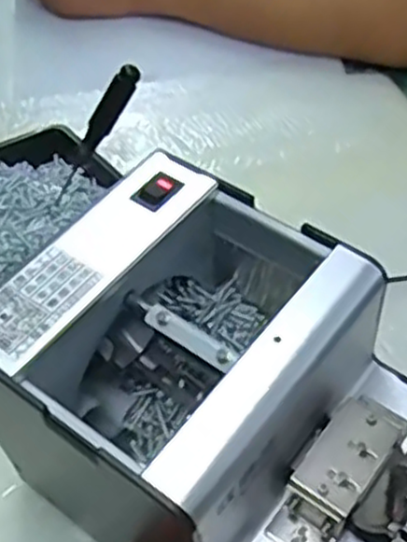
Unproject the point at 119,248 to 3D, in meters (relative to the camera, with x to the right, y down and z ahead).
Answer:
(-0.034, -0.009, 0.299)

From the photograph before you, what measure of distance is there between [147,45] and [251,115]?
130 millimetres

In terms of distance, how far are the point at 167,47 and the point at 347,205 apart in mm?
228

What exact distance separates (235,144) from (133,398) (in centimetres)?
26.1

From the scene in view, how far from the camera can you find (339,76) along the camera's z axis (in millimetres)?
603

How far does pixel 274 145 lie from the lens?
55.7 centimetres

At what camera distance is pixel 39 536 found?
37.7 centimetres

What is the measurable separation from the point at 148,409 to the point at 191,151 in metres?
0.256

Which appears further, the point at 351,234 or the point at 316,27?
the point at 316,27

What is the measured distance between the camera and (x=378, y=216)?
1.701 ft

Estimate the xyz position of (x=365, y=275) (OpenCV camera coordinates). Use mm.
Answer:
(63, 2, 286)

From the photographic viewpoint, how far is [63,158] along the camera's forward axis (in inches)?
20.21

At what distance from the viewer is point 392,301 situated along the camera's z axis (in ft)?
1.469

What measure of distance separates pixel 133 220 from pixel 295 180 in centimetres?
25.5

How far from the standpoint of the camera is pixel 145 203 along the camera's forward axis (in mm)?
312

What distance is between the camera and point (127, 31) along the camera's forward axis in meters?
0.660

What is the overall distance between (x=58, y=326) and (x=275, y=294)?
4.68 inches

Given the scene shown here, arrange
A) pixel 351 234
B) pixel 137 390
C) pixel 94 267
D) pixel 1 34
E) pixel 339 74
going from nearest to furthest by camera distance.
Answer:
pixel 94 267, pixel 137 390, pixel 351 234, pixel 339 74, pixel 1 34

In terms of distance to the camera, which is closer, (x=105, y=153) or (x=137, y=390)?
(x=137, y=390)

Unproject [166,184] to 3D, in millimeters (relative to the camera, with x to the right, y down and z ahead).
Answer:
(-16, -37, 322)

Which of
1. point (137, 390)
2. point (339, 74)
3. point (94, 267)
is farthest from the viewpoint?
point (339, 74)

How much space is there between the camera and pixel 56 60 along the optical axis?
64.4cm

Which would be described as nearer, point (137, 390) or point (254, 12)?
point (137, 390)
